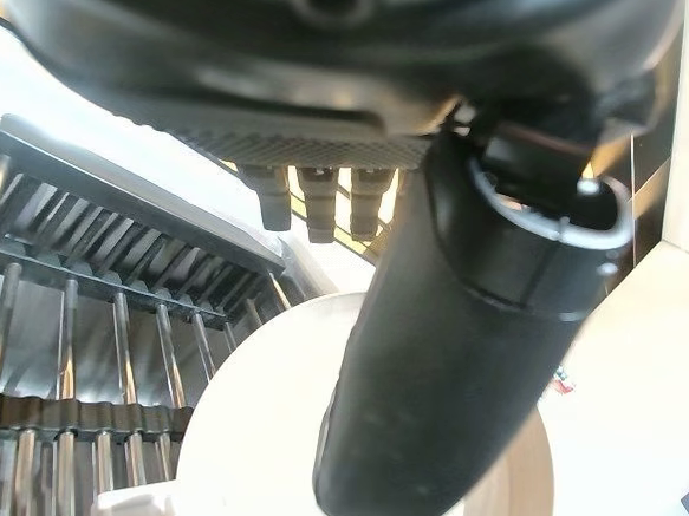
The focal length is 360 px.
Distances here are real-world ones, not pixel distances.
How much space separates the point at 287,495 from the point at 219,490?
0.035m

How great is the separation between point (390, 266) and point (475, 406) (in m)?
0.029

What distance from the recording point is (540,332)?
53mm

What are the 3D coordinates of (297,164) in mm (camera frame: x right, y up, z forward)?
(-10, 20, 79)

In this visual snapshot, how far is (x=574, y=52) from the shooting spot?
4.4cm

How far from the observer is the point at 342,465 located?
83 millimetres

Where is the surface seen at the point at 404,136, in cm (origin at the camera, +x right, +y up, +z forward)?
(1.1, 2.1, 6.2)

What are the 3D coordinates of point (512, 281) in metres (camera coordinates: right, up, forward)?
(0.024, -0.003, 0.050)

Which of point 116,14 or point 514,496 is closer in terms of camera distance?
point 116,14

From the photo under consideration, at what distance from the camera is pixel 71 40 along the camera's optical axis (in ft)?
0.159

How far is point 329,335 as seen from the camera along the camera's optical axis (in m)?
0.253

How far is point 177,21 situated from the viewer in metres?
0.044

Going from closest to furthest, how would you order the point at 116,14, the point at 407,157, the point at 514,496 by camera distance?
the point at 116,14, the point at 407,157, the point at 514,496

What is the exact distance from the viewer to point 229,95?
54 mm

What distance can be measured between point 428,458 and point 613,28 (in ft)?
0.245

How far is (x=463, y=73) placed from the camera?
47 millimetres

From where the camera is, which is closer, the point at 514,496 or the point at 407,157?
the point at 407,157

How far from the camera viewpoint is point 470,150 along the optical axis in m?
0.054

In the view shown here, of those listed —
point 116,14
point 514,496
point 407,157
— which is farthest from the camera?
point 514,496

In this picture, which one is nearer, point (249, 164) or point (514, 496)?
point (249, 164)

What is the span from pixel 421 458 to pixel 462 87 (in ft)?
0.218

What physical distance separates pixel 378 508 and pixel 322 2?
0.095 meters

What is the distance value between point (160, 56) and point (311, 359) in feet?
0.698
